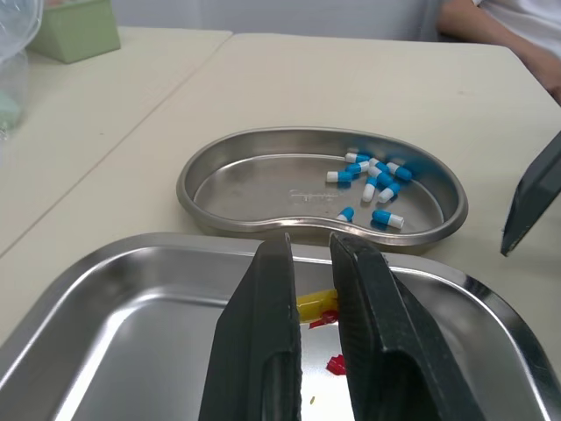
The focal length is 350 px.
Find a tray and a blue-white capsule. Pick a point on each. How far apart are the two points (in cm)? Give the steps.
Tray: pixel (254, 181), depth ≈ 25.4 cm
Blue-white capsule: pixel (401, 173), depth ≈ 25.0 cm
Offset across the image ≈ 10.7 cm
Depth offset = 25.4 - 25.0 = 0.4 cm
Straight-line distance = sqrt(offset across the image^2 + depth offset^2) = sqrt(10.7^2 + 0.4^2) = 10.7 cm
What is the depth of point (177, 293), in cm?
18.3
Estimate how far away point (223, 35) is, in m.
0.545
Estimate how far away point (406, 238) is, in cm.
18.4
